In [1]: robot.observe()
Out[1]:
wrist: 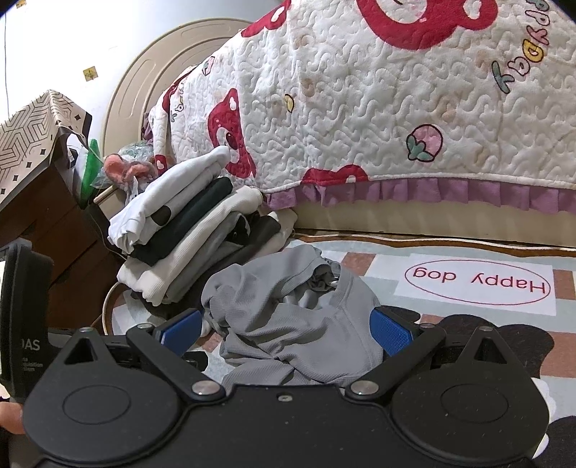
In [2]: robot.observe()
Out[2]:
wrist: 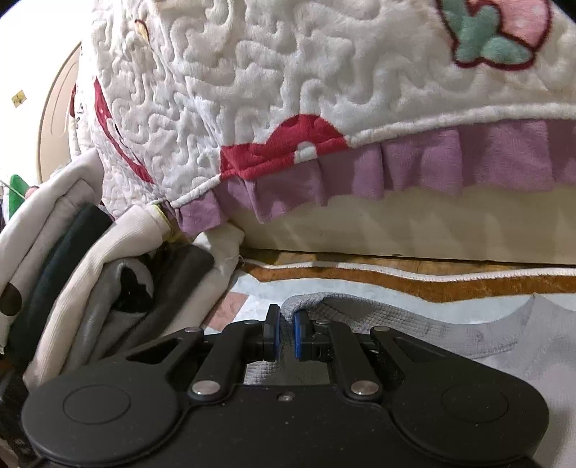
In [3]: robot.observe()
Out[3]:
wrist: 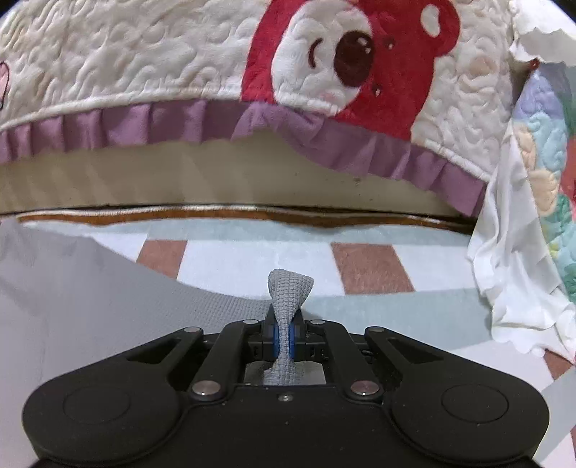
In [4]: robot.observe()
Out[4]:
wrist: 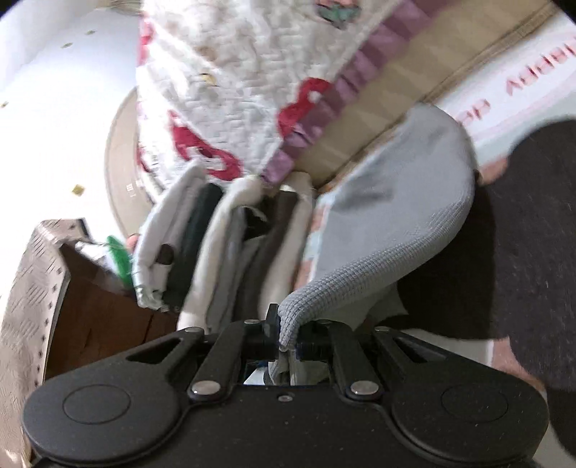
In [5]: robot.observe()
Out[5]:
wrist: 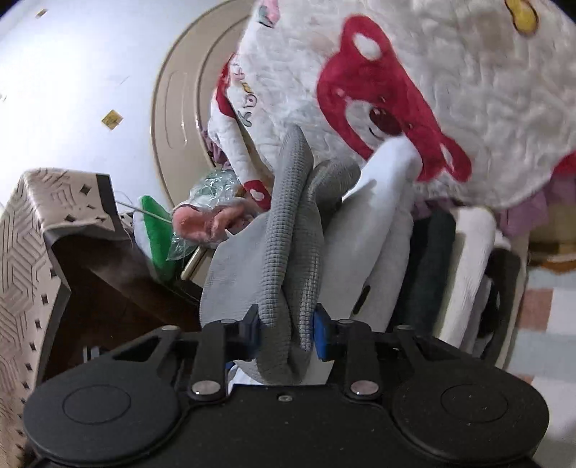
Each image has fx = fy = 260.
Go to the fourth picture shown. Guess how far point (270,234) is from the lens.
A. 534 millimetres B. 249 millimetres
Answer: A
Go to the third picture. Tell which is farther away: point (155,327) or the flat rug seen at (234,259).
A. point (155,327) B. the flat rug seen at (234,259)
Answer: B
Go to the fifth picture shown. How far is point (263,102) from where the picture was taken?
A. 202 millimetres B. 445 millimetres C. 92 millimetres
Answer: B
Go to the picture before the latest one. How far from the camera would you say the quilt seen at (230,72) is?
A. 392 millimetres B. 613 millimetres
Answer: A
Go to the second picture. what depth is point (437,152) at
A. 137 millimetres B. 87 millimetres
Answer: A
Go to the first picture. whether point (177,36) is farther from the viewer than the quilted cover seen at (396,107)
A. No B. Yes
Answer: B
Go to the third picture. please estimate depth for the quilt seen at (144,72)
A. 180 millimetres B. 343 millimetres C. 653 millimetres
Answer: A
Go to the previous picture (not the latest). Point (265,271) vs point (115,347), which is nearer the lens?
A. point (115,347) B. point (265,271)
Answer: B
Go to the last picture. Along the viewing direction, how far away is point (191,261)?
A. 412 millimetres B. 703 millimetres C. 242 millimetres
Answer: B
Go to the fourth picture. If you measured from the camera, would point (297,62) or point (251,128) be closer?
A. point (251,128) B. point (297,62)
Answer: B
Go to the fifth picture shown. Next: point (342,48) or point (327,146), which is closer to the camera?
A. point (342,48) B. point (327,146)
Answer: A
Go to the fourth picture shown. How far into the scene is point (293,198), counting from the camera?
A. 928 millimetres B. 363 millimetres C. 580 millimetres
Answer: C
